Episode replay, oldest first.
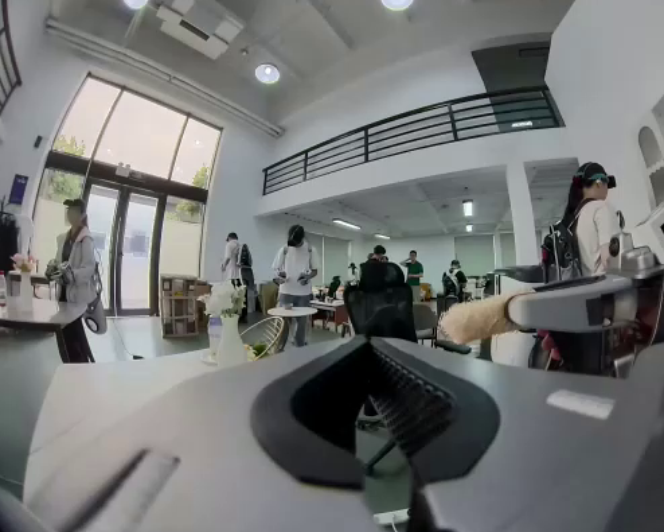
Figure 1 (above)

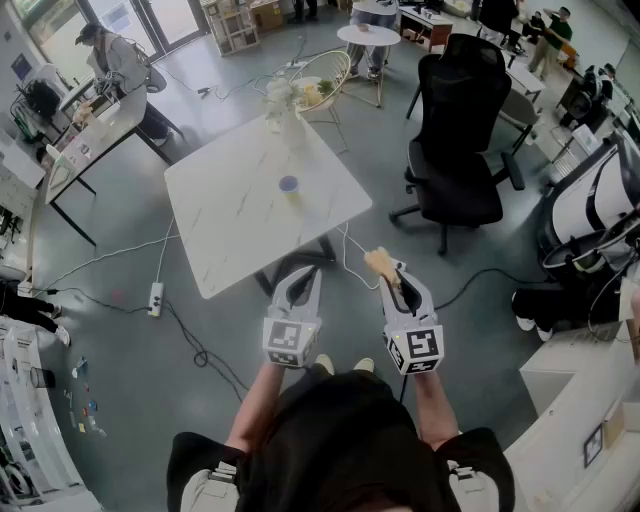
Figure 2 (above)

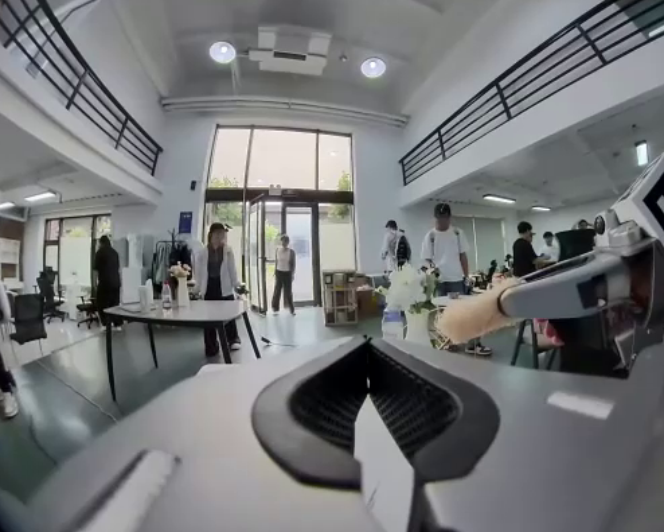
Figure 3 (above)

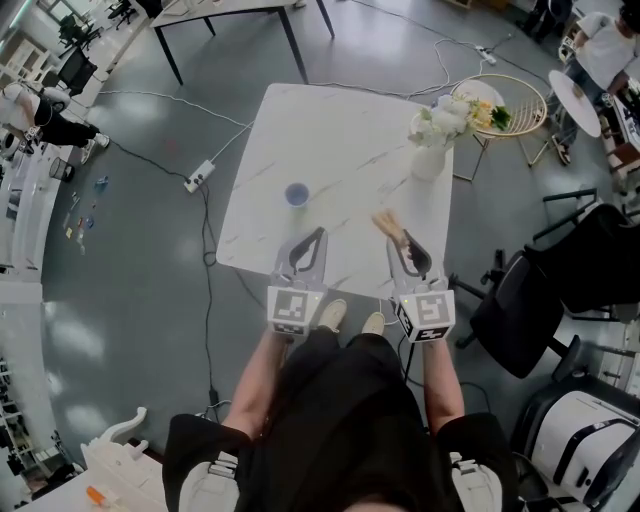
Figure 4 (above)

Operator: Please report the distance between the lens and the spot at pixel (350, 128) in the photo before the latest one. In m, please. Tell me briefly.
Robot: Roughly 4.48 m from the viewpoint.
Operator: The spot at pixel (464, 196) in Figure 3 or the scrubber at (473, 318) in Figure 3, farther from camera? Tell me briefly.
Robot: The spot at pixel (464, 196) in Figure 3 sits farther back.
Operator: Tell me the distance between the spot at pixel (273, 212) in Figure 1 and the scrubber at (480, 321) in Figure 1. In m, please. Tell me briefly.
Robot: They're about 4.92 m apart.
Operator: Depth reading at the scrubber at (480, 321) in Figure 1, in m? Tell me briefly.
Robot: Roughly 0.15 m from the viewpoint.
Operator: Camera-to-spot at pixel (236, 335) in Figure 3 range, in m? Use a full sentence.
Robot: The spot at pixel (236, 335) in Figure 3 sits about 2.67 m away.
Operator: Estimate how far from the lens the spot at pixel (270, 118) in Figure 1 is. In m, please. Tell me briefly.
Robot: It's 4.62 m away.
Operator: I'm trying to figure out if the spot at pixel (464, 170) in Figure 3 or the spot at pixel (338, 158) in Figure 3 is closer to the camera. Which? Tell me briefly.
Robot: The spot at pixel (464, 170) in Figure 3 is in front.
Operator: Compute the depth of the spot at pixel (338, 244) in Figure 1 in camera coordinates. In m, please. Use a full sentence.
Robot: The camera is 6.26 m from the spot at pixel (338, 244) in Figure 1.
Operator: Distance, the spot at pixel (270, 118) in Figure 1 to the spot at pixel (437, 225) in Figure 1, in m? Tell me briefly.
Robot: Somewhere around 5.50 m.
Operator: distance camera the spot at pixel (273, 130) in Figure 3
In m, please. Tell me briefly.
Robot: Roughly 4.33 m.
